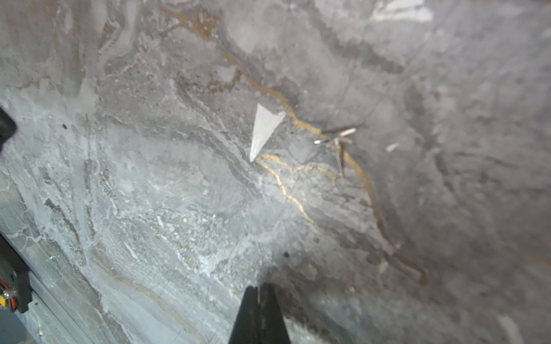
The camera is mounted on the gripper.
### i need the depth for the earrings at (x=336, y=139)
(Unit: mm)
Approx. 72 millimeters.

### distance camera pixel (x=299, y=164)
(Unit: mm)
Approx. 80 millimeters.

### Checking: how far is the white triangular fleck at (x=264, y=129) from my camera right now (mm)?
Approx. 81 millimeters.

### Is pixel (x=163, y=184) farther from the camera than pixel (x=153, y=32), or is it the other way around?
Pixel (x=163, y=184).

### Which is farther out, pixel (x=355, y=49) or the grey marbled tabletop at (x=151, y=210)?
The grey marbled tabletop at (x=151, y=210).

